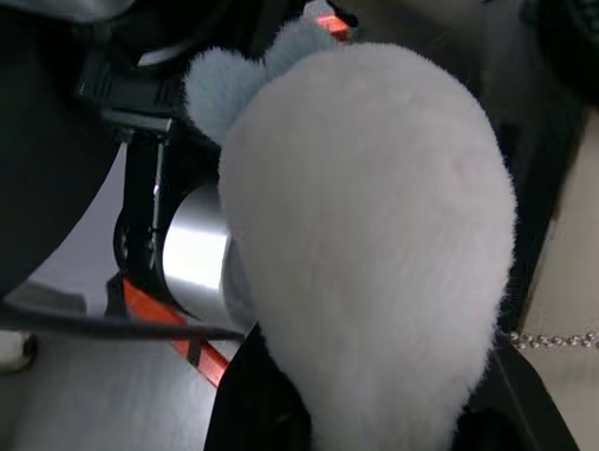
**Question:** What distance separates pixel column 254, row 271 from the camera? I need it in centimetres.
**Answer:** roughly 6.5 centimetres

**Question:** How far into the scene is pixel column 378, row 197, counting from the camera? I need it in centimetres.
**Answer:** roughly 5.7 centimetres

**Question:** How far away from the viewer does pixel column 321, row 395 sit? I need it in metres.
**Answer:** roughly 0.059 metres

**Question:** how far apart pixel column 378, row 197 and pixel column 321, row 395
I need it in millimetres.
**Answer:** roughly 26 millimetres

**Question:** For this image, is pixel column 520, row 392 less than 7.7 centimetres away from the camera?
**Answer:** yes

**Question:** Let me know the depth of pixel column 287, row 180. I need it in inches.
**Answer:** roughly 2.4 inches

